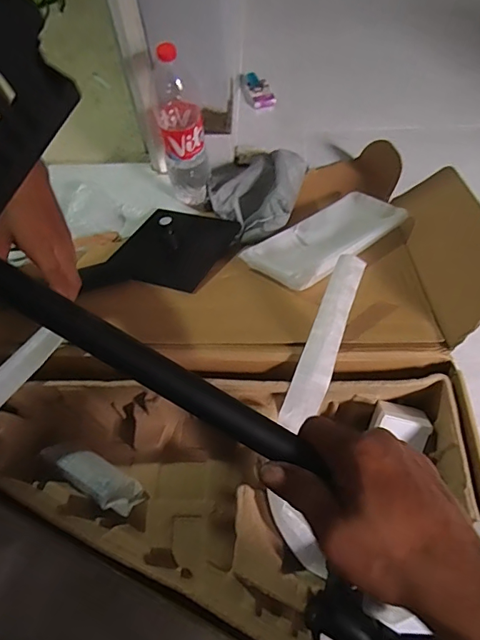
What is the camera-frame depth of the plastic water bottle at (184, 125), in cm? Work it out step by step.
Edges: (163, 41), (196, 207)
Actual span across the view: about 32.3 cm
Apparent span = sqrt((196 - 163)^2 + (207 - 41)^2) = 169 px
Focal length: about 450 px
Distance = focal length * actual span / apparent span = 450 * 32.3 / 169 = 86.0 cm
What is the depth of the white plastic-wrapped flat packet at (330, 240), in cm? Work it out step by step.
Edges: (264, 275), (394, 206)
Actual span across the view: about 26.6 cm
Apparent span = sqrt((394 - 264)^2 + (275 - 206)^2) = 147 px
Distance = focal length * actual span / apparent span = 450 * 26.6 / 147 = 81.4 cm
